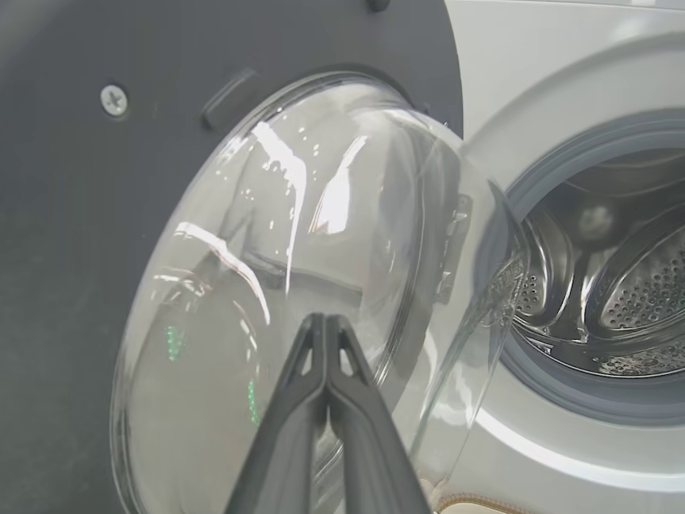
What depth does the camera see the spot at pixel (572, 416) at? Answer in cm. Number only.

47.8

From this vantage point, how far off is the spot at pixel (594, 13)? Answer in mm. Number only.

338

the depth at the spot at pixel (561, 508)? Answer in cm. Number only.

48.9

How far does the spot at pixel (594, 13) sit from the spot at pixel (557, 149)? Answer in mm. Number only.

111

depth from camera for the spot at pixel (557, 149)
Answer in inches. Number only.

15.1

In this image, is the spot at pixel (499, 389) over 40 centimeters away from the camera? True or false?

true

